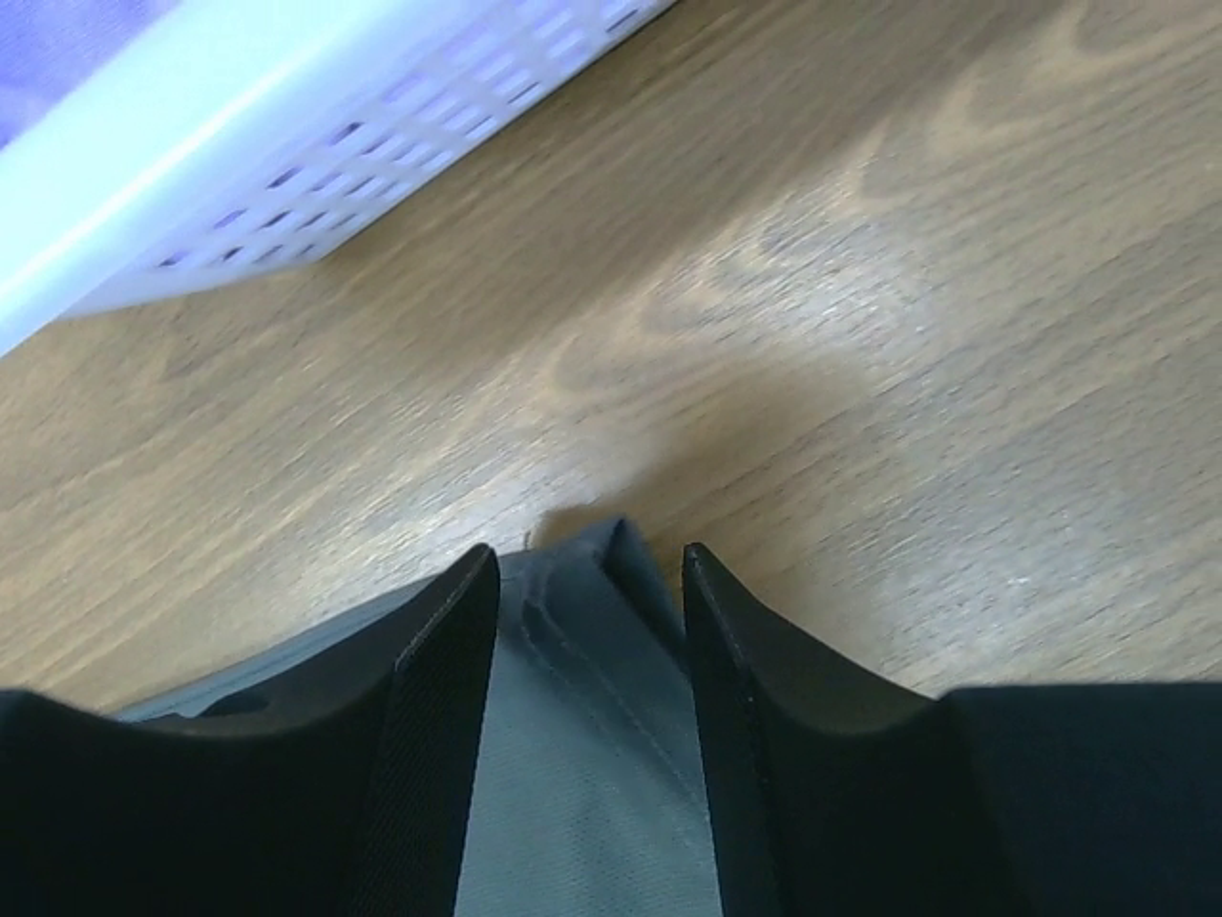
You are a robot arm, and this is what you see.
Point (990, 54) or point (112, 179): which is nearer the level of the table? point (990, 54)
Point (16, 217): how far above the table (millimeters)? 105 millimeters
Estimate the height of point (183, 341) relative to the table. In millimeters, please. 0 millimeters
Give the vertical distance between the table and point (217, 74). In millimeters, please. 105 millimeters
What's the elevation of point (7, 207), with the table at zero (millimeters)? 105 millimeters
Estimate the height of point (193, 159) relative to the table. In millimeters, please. 104 millimeters
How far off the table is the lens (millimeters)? 157 millimeters
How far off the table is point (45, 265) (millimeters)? 105 millimeters
